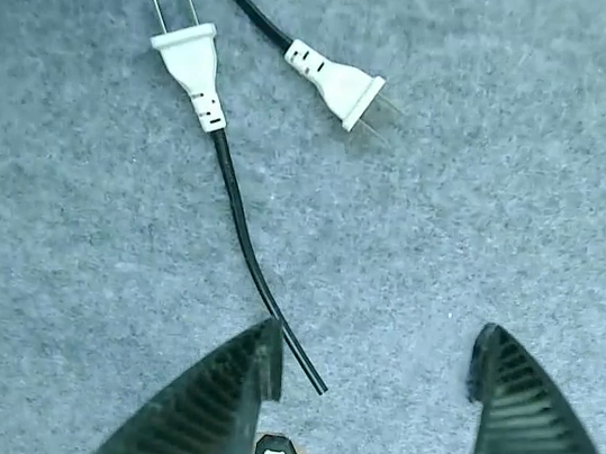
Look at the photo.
1. I want to know how far the spot at pixel (557,124) is from the camera. Use inches.
8.2 in
2. Let me know the depth of the spot at pixel (506,27). Use inches.
7.8 in
3. So how far away from us is the spot at pixel (564,85) in this picture? Use inches.
8.1 in
4. For this photo, is the spot at pixel (63,384) or the spot at pixel (210,424) closer to the camera?
the spot at pixel (210,424)
